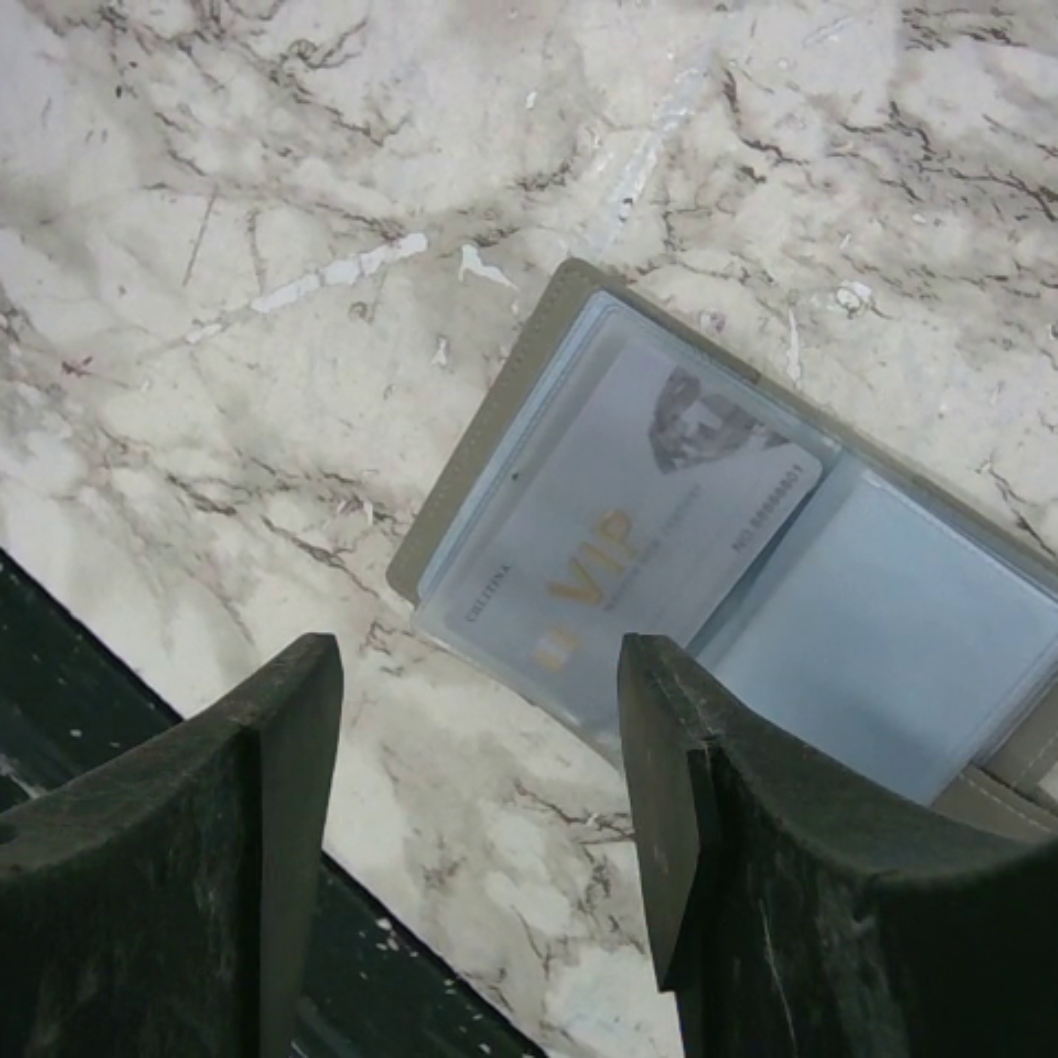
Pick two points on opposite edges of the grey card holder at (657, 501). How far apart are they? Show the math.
True size ~ 16.0 cm
Edges: (469, 427), (1037, 786)
Apparent size = sqrt((1037 - 469)**2 + (786 - 427)**2) = 672 px
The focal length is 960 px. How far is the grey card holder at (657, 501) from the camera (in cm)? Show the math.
Depth = focal length * true size / apparent size = 960 * 16.0 / 672 = 22.9 cm
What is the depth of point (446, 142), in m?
0.261
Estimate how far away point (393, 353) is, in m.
0.272
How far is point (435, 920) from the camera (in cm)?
28.0
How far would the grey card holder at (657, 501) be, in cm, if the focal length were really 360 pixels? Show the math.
Depth = focal length * true size / apparent size = 360 * 16.0 / 672 = 8.6 cm
